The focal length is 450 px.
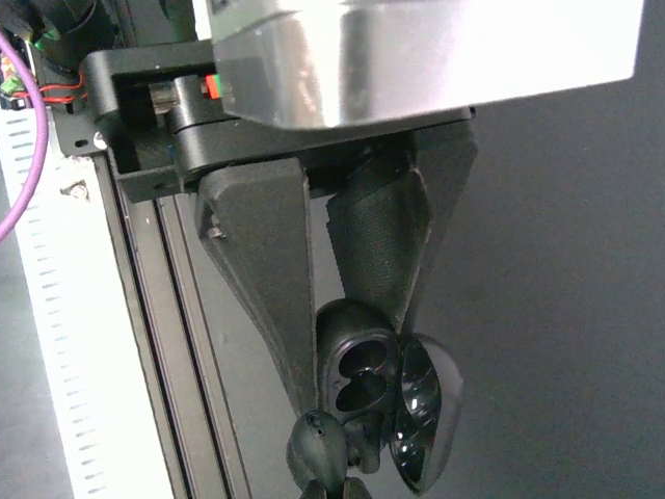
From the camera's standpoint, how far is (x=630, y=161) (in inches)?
18.78

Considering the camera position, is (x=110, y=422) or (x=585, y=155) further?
(x=585, y=155)

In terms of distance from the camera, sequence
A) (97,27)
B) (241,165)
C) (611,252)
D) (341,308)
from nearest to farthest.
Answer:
(241,165) < (341,308) < (97,27) < (611,252)

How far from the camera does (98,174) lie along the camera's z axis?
0.377 m

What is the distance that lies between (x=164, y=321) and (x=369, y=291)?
0.921ft

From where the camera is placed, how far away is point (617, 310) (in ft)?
1.479

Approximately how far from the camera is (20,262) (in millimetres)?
356

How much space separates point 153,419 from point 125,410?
0.023m

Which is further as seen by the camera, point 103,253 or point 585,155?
point 585,155

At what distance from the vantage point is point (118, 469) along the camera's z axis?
0.348m

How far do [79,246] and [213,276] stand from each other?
11.2 centimetres

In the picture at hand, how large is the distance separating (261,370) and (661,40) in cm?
56.0

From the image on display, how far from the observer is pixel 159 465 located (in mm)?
354

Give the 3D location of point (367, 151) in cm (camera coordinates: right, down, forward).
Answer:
(0.9, -2.5, 11.6)

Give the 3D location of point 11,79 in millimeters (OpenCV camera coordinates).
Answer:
(-260, -138, 356)

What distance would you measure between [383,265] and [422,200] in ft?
0.085

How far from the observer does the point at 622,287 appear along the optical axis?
456 mm

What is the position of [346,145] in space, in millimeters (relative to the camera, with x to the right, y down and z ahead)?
(3, -25, 106)

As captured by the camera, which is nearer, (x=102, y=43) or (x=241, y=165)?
(x=241, y=165)

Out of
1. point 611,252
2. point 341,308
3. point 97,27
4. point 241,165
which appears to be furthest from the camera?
point 611,252

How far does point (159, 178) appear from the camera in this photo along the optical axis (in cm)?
11.0

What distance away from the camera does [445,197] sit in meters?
0.114

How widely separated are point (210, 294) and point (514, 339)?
284 mm
